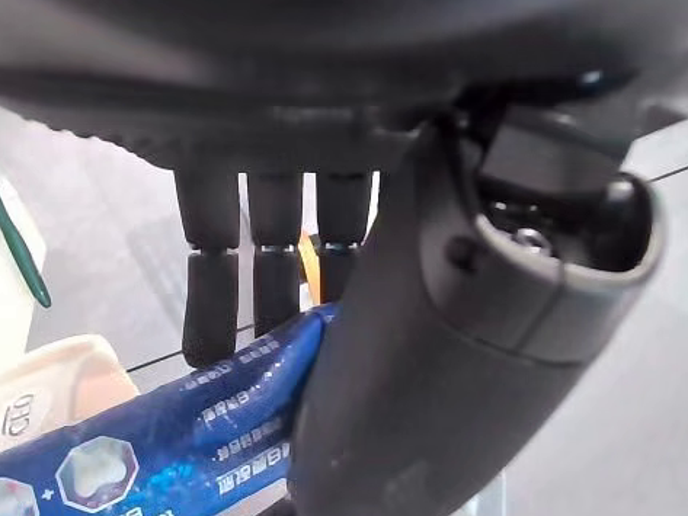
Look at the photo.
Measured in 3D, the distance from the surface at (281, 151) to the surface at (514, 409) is 5.1 cm.
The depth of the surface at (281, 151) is 6.9 cm.
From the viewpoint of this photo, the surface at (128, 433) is 8.0 cm away.
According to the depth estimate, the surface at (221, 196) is 12.7 cm from the camera.
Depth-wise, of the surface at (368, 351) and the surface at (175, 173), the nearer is the surface at (368, 351).
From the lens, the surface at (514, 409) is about 6.1 cm away.
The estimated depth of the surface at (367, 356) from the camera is 6.5 cm.
